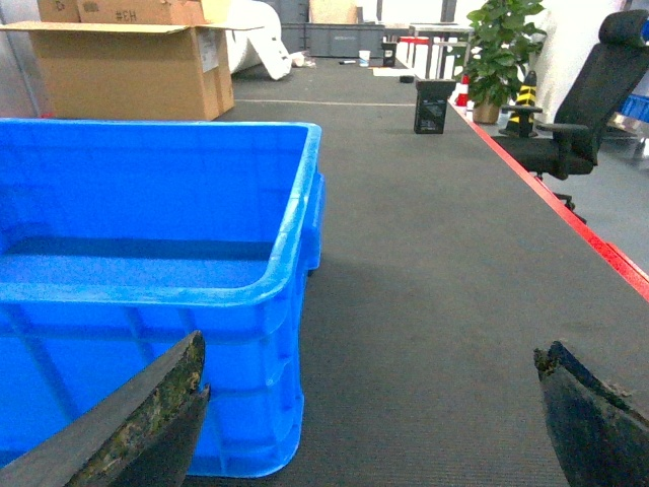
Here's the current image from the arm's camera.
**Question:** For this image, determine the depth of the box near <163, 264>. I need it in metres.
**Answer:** It's about 0.505 metres away.

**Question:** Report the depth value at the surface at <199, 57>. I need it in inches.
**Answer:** Around 42.2 inches.

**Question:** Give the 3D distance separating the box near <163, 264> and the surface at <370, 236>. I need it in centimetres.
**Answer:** Estimated: 28.4 centimetres.

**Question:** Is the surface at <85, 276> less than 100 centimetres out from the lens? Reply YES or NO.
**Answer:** YES.

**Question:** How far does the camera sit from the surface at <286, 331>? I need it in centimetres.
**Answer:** 24.1 centimetres from the camera.

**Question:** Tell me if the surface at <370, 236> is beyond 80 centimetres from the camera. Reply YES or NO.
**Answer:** NO.

